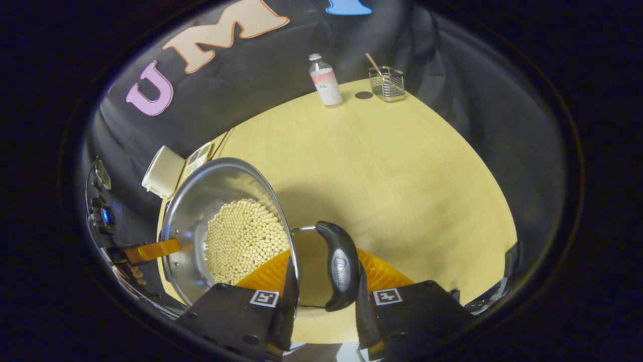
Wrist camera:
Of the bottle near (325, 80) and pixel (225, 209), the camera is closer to pixel (225, 209).
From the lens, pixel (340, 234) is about 11 cm away.
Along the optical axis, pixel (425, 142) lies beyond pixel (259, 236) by 9 cm.
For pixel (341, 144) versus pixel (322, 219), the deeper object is pixel (341, 144).
